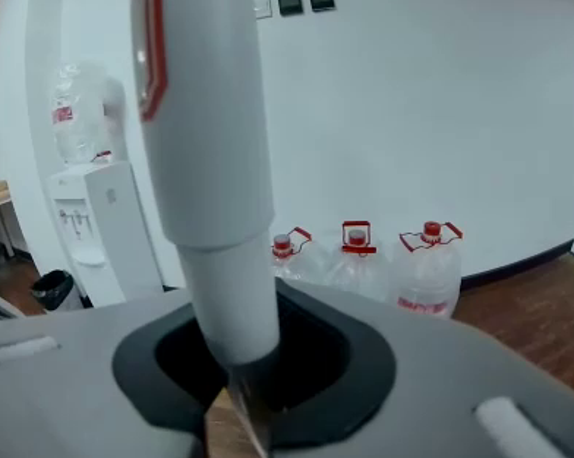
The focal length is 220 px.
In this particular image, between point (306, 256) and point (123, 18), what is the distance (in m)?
1.330

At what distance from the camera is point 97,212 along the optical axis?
714 millimetres

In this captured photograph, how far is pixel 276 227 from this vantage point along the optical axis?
3.120 ft

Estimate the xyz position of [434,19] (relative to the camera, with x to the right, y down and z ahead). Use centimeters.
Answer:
(60.1, -73.5, 52.1)

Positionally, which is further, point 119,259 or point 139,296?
point 139,296

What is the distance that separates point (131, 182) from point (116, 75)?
0.526 metres

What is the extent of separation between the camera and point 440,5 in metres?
0.486

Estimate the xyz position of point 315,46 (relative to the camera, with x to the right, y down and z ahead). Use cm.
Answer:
(12.1, -64.2, 61.5)

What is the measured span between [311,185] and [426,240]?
47.7 cm

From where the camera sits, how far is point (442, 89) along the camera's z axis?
2.123 ft

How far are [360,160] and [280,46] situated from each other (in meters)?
0.530

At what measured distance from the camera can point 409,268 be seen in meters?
0.770

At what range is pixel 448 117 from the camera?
27.30 inches

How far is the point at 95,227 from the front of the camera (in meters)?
0.732

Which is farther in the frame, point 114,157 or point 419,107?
point 114,157

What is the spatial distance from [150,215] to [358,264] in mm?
964

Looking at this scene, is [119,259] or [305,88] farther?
[119,259]

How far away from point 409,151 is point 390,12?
53.9 cm

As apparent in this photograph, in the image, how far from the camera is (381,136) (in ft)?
2.459

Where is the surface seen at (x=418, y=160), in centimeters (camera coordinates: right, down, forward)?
(51.8, -24.2, 77.8)

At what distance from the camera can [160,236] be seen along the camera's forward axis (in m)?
1.045
